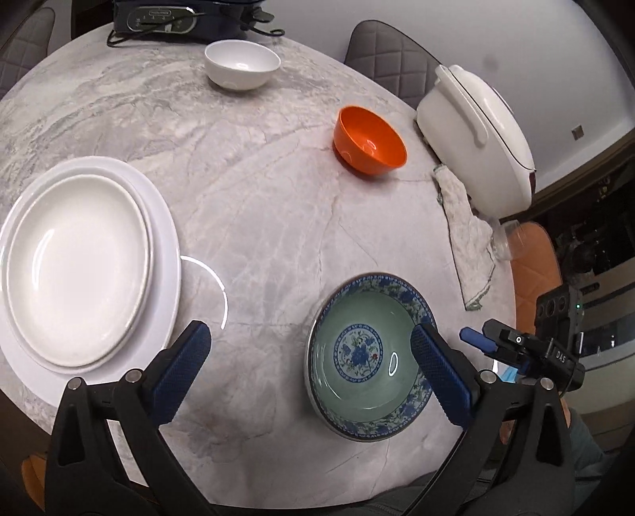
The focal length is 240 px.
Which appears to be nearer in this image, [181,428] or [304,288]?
[181,428]

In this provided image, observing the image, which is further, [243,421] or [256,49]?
[256,49]

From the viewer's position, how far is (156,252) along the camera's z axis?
0.160 meters

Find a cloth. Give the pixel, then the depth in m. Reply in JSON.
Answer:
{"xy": [468, 234], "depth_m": 0.364}

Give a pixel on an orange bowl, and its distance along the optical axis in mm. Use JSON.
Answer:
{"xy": [369, 140], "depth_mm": 336}

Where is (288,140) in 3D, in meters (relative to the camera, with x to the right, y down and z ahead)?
(-0.027, -0.144, 0.286)

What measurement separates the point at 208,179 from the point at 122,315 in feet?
0.499

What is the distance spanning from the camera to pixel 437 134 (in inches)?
15.77

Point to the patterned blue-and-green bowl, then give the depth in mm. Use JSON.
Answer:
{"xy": [356, 381], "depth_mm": 210}

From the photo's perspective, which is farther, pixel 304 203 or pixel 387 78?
pixel 387 78

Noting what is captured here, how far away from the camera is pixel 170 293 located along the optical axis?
15.6 centimetres

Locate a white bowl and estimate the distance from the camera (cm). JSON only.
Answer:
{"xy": [241, 64], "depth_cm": 27.4}

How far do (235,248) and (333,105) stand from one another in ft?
1.005

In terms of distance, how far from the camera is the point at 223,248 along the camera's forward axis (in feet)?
0.685

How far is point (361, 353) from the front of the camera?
221 mm

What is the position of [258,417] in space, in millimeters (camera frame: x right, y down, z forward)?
(-44, 138, 171)

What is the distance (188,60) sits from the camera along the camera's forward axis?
0.877 feet

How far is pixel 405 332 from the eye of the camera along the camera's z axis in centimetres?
23.1

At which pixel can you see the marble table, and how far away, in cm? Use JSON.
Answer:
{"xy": [246, 206], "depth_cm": 23.1}

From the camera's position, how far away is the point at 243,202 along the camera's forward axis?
232 mm

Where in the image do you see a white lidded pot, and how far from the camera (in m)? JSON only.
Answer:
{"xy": [472, 135], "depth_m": 0.334}

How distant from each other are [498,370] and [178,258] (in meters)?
0.555

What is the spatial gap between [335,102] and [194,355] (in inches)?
16.80
